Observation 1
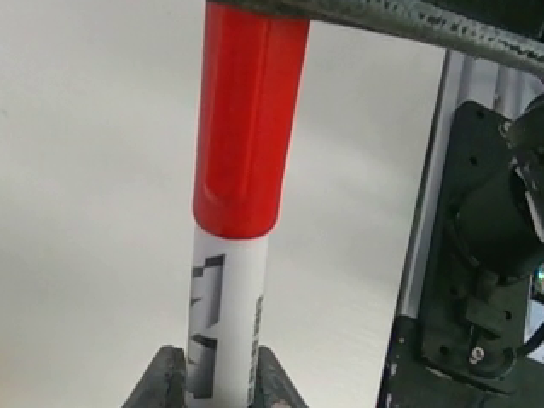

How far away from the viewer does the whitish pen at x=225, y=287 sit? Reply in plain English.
From where the picture was taken, the whitish pen at x=225, y=287 is about 0.097 meters away.
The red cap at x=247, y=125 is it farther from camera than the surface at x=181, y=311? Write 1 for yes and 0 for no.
0
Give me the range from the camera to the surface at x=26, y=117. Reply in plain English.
The z-distance from the camera to the surface at x=26, y=117 is 0.403 meters.
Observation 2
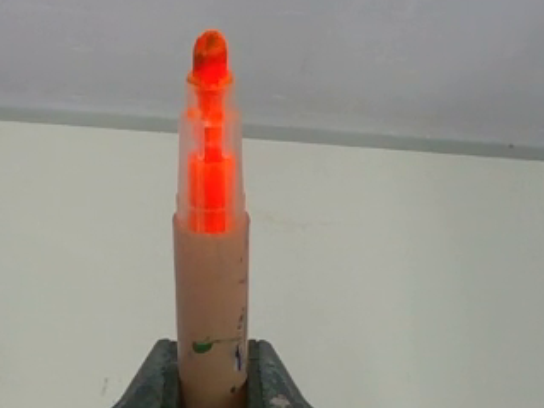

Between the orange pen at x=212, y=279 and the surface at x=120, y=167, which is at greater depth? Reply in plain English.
Seen from the camera, of the orange pen at x=212, y=279 and the surface at x=120, y=167 the further one is the surface at x=120, y=167.
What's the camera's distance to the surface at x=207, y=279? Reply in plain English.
Along the camera's viewing axis, the surface at x=207, y=279 is 0.102 meters out.
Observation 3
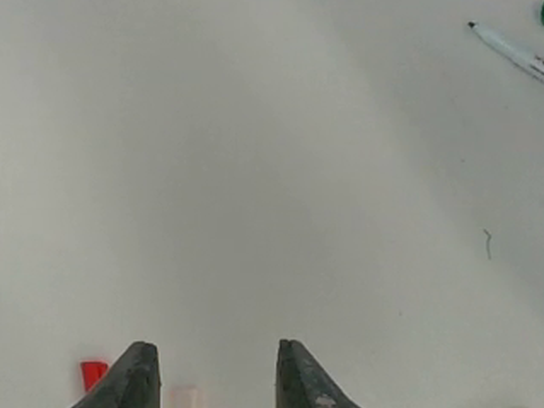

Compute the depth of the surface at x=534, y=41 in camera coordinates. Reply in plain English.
From where the picture was taken, the surface at x=534, y=41 is about 0.450 meters away.
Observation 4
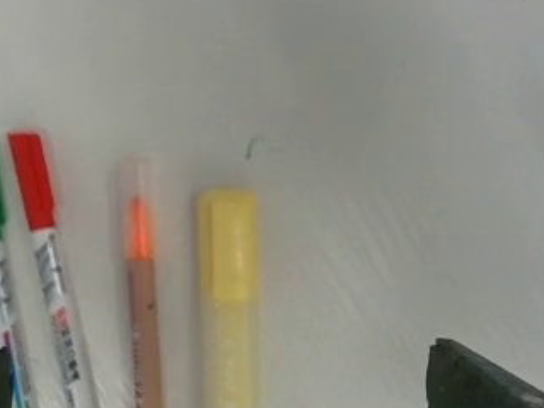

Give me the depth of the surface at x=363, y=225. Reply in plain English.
The distance from the camera to the surface at x=363, y=225 is 0.309 meters.
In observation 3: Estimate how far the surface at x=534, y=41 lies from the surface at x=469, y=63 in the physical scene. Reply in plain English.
The vector from the surface at x=469, y=63 to the surface at x=534, y=41 has a length of 0.044 meters.
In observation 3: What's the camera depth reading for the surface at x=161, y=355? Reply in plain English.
Along the camera's viewing axis, the surface at x=161, y=355 is 0.361 meters out.
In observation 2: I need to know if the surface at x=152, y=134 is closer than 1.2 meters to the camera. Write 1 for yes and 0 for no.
1
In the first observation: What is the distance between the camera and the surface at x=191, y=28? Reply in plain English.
From the lens, the surface at x=191, y=28 is about 0.471 meters away.
